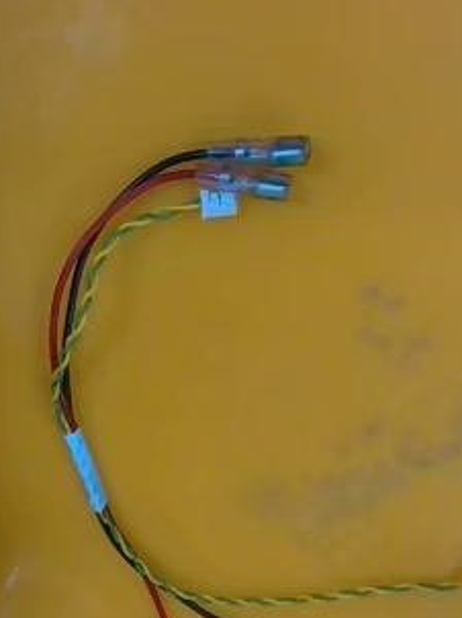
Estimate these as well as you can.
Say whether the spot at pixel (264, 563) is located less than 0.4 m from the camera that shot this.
yes
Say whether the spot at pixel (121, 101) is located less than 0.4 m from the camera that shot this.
yes
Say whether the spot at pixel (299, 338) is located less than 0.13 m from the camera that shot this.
no
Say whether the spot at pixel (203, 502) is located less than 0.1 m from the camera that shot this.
no
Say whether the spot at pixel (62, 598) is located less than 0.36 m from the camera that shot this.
yes
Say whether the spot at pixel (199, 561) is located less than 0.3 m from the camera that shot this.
yes
